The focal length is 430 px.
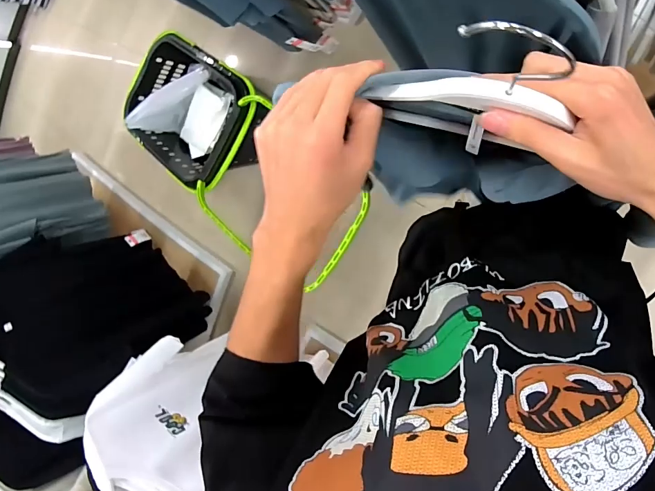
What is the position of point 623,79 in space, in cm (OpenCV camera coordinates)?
(17.5, -10.5, 19.9)

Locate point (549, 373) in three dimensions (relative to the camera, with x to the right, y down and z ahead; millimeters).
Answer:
(146, 87, 248)

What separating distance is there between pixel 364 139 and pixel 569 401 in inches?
8.83

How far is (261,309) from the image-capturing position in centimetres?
35.0

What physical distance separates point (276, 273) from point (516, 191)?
0.697ft

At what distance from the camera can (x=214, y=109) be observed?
1304mm

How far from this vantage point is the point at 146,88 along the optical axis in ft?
4.280

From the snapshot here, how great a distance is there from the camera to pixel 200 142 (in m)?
1.351

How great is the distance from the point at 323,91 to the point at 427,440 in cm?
23.8

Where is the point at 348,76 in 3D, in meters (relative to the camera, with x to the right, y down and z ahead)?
(0.012, -0.118, 0.282)

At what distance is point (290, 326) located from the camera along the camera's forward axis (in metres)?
0.385

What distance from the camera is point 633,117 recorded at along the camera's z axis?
0.634 ft

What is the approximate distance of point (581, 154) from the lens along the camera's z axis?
0.737 feet

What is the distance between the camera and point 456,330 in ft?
1.063

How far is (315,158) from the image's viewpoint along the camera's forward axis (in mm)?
279
